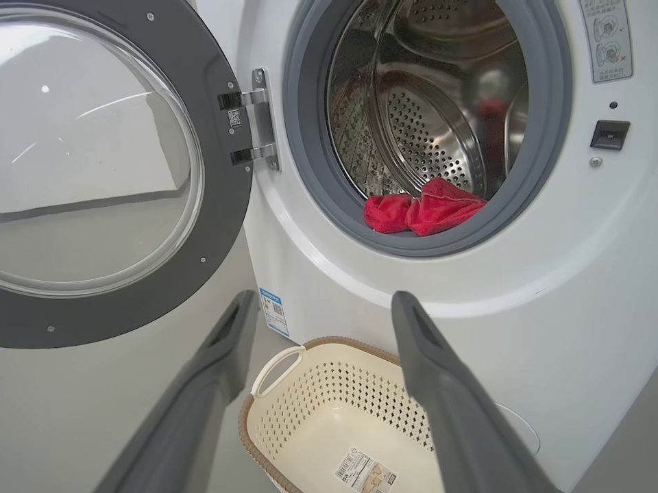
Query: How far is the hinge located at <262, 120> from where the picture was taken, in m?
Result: The hinge located at <262, 120> sits about 0.477 meters away.
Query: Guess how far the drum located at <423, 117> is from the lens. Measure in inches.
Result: 27.2 inches.
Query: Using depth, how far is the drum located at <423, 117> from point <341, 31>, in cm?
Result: It comes to 31.8 centimeters.
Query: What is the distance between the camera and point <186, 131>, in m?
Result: Its depth is about 0.407 meters.
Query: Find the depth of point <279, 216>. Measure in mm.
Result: Roughly 544 millimeters.
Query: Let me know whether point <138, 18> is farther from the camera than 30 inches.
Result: no
